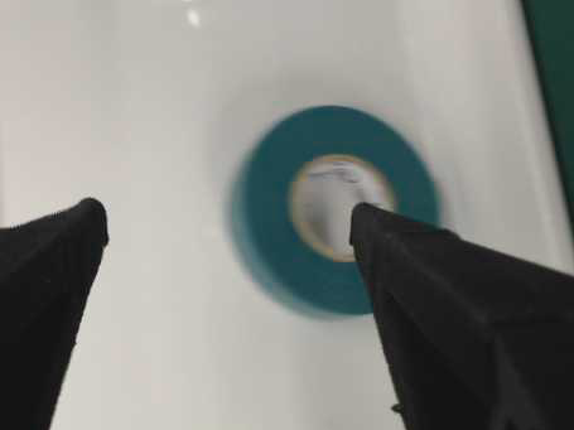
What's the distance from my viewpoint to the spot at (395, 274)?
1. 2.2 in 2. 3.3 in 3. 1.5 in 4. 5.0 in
4.
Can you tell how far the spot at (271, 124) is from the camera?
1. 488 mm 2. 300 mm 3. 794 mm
2.
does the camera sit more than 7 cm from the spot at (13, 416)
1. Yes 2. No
1.
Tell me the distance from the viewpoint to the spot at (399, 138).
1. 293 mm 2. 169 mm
1.
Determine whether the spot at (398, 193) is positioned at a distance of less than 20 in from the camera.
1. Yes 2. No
1.
